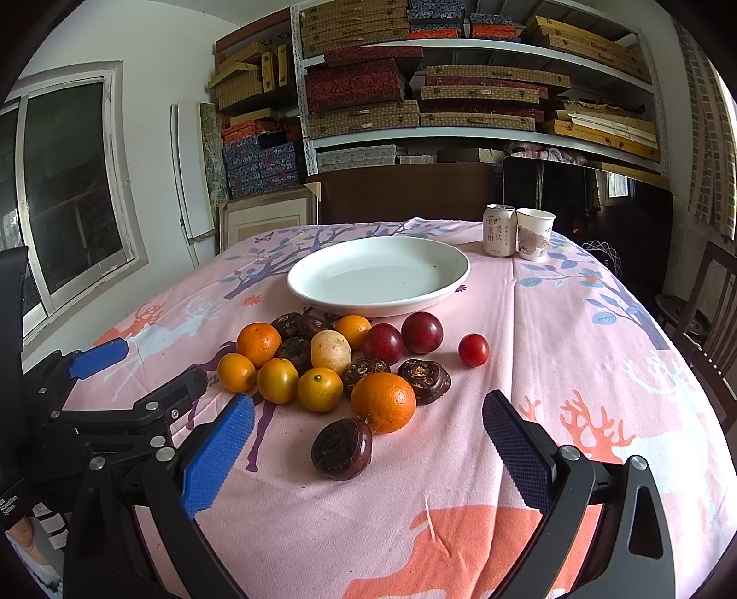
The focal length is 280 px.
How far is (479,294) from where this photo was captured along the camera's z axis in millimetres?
356

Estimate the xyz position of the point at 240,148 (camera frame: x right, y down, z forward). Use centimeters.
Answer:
(-76.7, -97.8, 133.6)

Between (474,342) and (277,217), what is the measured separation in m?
1.339

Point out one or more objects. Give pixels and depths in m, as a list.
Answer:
- dark fruit [342, 449]: 0.156 m

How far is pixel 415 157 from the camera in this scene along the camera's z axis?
116.0cm

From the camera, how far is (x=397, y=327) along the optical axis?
0.312 meters

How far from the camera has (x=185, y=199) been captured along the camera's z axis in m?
1.213

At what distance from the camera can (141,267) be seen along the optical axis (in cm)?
103.9

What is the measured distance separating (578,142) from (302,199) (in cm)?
135.8

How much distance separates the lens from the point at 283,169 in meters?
1.355

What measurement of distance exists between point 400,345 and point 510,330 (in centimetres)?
12.7

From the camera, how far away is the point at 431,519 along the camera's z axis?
0.418 ft

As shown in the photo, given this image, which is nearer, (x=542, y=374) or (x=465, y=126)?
(x=542, y=374)

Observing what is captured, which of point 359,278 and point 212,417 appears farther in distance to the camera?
point 359,278

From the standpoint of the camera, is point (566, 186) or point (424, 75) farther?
point (424, 75)

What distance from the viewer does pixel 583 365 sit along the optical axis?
0.210 m

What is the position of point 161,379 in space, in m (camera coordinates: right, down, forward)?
(-0.243, 0.076, 0.259)

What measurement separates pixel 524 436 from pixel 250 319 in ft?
1.153
